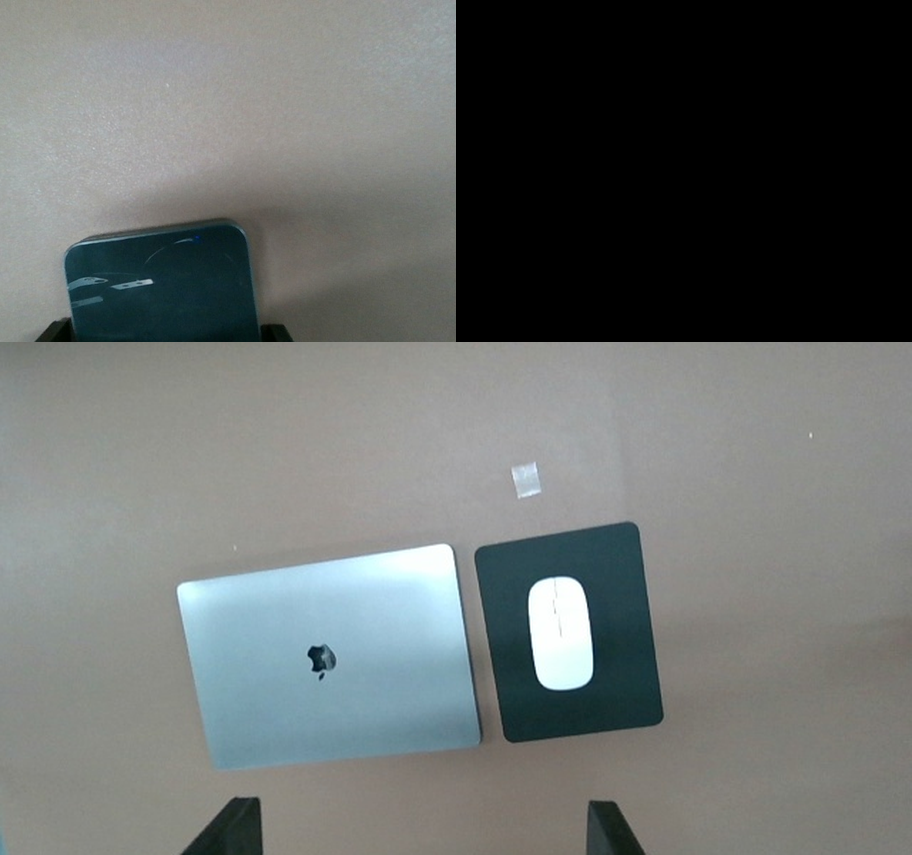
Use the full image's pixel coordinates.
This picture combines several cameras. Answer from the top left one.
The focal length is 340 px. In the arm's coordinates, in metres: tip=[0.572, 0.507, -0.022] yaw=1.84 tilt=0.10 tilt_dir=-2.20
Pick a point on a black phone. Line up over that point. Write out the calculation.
Black phone: at (161, 304)
Spot straight below the gripper: (170, 332)
Offset right in the picture: about 0.000 m
Offset up in the picture: about 0.025 m
Picture right, in the arm's axes = (cos(yaw), sin(yaw)) = (cos(1.84), sin(1.84)) = (-0.266, 0.964)
Picture up, in the arm's axes = (-sin(yaw), cos(yaw)) = (-0.964, -0.266)
Move = offset right * picture right + offset up * picture up = 0.000 * (-0.266, 0.964) + 0.025 * (-0.964, -0.266) = (-0.024, -0.007) m
Goal = tip + move = (0.572, 0.507) + (-0.024, -0.007) = (0.548, 0.500) m
Length of the move = sqrt((-0.024)^2 + (-0.007)^2) = 0.025 m
Lined up before the move (within 0.02 m)? 0.025 >= 0.02, so no
